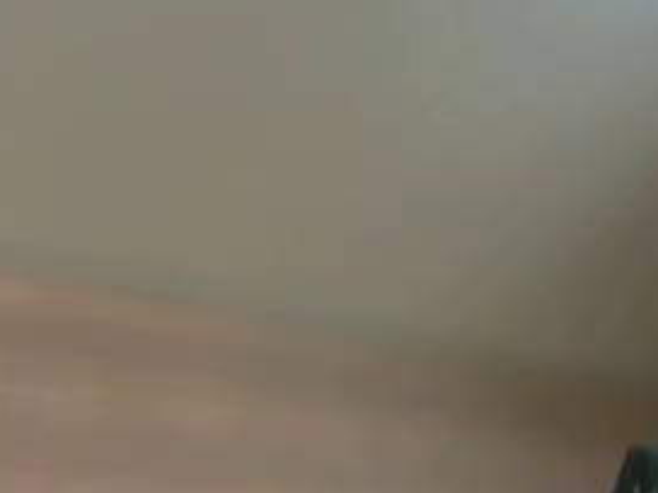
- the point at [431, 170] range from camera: 0.753 metres
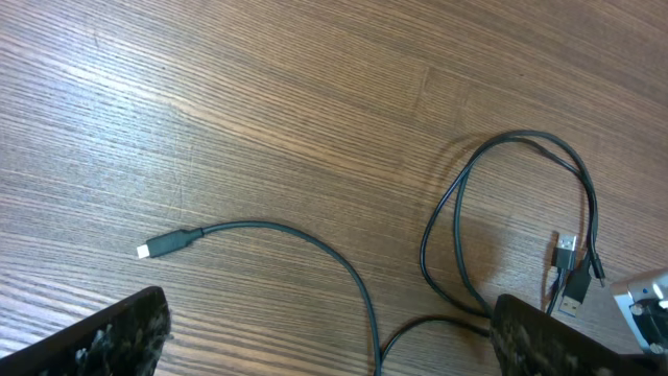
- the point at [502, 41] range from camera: 0.275 metres
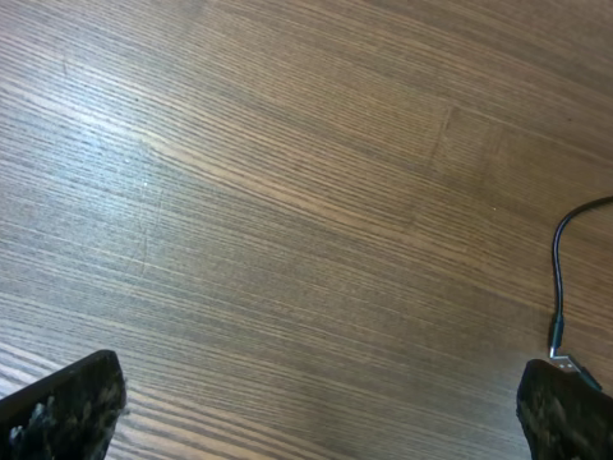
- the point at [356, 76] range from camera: 0.255 metres
